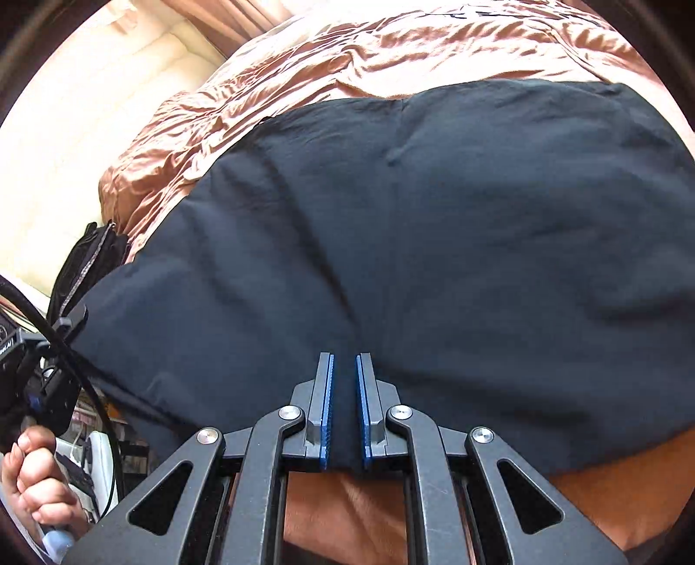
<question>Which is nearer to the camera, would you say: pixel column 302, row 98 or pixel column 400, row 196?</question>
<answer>Going with pixel column 400, row 196.</answer>
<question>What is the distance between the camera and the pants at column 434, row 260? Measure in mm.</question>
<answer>Estimated at 122 mm.</answer>
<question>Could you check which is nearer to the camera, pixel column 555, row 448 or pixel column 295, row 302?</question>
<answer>I'd say pixel column 555, row 448.</answer>
